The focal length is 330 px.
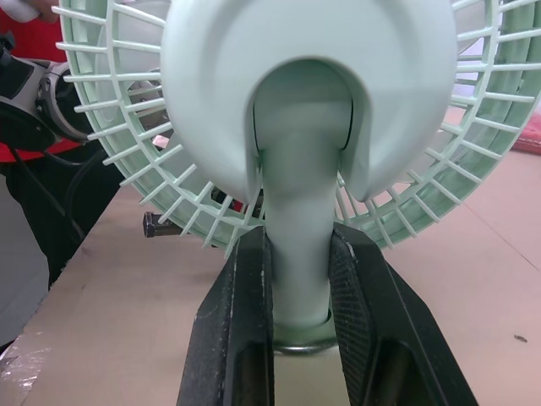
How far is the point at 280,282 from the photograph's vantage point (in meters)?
0.09

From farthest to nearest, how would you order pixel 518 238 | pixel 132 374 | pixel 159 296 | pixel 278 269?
1. pixel 518 238
2. pixel 159 296
3. pixel 132 374
4. pixel 278 269

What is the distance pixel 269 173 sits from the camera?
0.07 m

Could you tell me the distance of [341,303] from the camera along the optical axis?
7.4 centimetres

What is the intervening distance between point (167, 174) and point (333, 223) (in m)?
0.06

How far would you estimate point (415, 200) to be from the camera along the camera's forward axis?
0.11 meters

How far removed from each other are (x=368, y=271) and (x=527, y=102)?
2.87 inches

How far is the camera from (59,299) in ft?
0.82

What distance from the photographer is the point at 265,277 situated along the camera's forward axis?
0.220 feet

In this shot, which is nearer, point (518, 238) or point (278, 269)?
point (278, 269)

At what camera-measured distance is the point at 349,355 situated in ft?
0.23

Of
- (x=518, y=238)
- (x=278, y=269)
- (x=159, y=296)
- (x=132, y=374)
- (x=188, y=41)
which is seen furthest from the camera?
(x=518, y=238)

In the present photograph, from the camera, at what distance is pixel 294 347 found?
0.315 ft

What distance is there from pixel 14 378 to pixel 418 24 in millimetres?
264

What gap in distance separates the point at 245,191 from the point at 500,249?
11.87 inches

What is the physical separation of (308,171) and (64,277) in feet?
0.90

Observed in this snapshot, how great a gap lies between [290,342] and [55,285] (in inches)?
9.58

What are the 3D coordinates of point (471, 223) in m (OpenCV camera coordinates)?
(0.192, 0.019, 0.319)

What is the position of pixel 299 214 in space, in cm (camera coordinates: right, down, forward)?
(0.7, 0.2, 7.8)

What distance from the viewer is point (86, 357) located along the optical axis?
8.20 inches

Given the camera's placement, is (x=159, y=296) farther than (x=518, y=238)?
No

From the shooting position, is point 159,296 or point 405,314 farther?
point 159,296

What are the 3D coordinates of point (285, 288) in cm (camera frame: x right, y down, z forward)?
(0.4, 2.3, 9.0)
